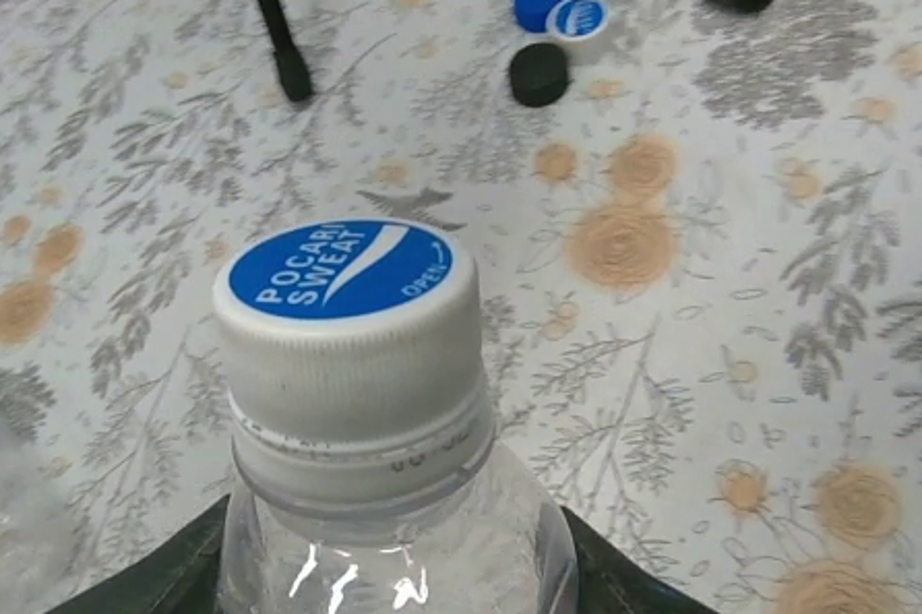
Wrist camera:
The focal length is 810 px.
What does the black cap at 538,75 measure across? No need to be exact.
0.03 m

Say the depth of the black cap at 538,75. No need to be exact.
0.38 m

